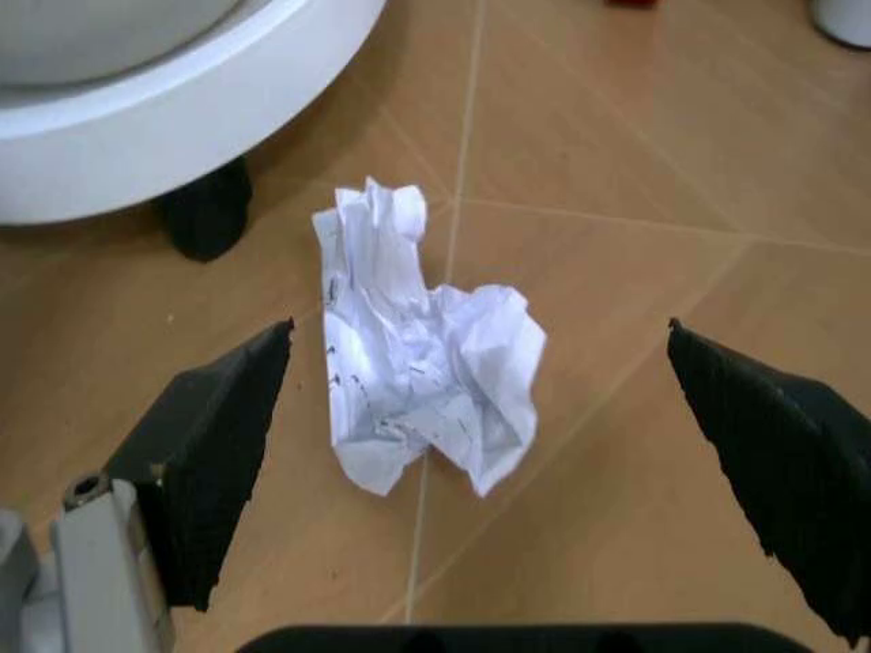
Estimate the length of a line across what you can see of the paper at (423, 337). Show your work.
True span ≈ 12.6 cm
Opposite edges: (326, 346), (540, 328)
Span in pixels = √((540 − 326)² + (346 − 328)²) = 215 px
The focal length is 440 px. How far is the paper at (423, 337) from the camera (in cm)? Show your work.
Depth = focal length × true span ÷ span in pixels = 440 × 12.6 ÷ 215 = 25.8 cm
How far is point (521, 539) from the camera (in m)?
0.23
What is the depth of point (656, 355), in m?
0.27
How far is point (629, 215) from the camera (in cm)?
30.6
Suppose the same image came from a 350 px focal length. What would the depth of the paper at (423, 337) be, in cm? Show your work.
Depth = focal length × true span ÷ span in pixels = 350 × 12.6 ÷ 215 = 20.5 cm
